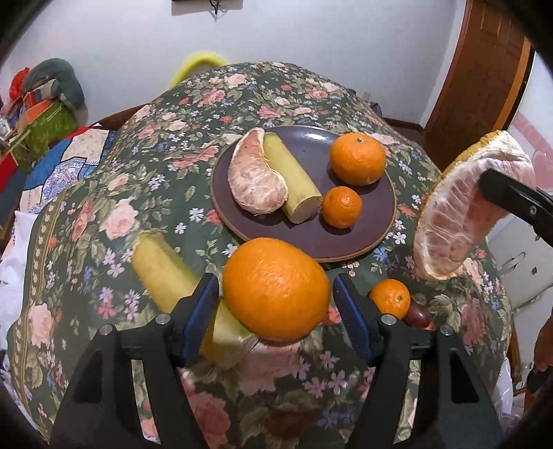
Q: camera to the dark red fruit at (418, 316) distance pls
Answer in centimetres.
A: 12.6 cm.
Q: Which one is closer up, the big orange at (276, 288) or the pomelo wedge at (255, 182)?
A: The big orange.
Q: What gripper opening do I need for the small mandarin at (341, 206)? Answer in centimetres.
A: 3.5 cm.
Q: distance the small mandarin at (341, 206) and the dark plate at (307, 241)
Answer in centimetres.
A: 4.2 cm.
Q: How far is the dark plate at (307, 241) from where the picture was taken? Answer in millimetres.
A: 179 mm.
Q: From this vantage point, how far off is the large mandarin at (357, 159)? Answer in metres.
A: 0.195 m.
